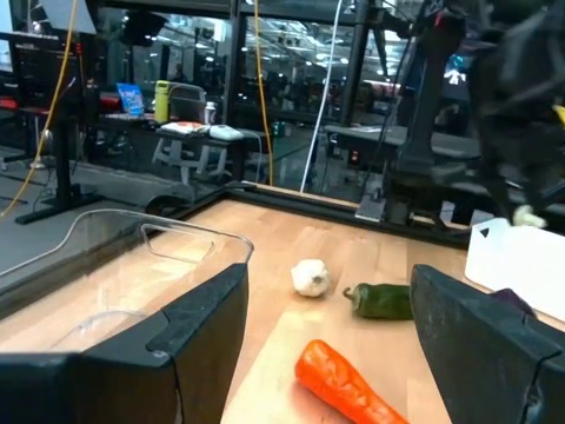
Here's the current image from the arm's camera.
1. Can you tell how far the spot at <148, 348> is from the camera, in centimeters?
6.2
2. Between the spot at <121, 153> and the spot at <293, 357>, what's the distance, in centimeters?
364.4
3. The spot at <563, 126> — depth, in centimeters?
38.0
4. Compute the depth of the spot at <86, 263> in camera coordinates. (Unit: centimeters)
48.0
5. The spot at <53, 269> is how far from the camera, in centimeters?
44.0
